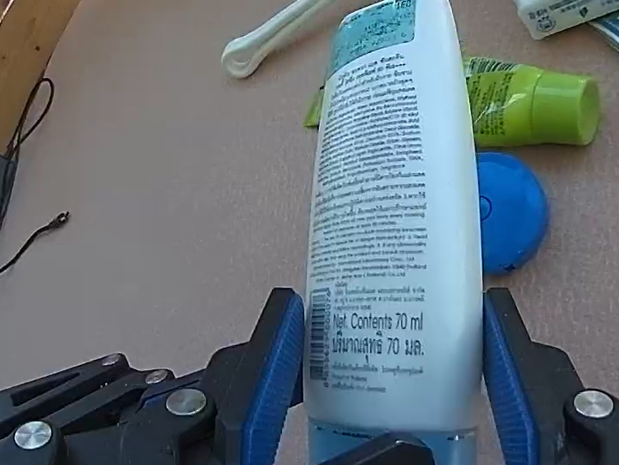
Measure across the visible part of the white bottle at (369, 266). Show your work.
Actual span ≈ 4.0 cm
Opposite edges: (308, 265), (480, 270)
Span in the image = √((480 - 308)² + (270 - 265)²) = 172 px
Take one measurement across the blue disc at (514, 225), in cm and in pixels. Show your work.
Actual span ≈ 4.4 cm
Opposite edges: (511, 155), (516, 267)
Span in the image = √((516 - 511)² + (267 - 155)²) = 112 px
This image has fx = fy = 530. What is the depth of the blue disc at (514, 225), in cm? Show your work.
Distance = focal length × actual span / span in the image = 530 × 4.4 / 112 = 20.8 cm
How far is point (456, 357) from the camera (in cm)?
10.4
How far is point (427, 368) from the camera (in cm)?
10.3
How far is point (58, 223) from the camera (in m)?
0.39
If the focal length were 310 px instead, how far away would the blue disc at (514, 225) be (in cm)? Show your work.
Distance = focal length × actual span / span in the image = 310 × 4.4 / 112 = 12.2 cm
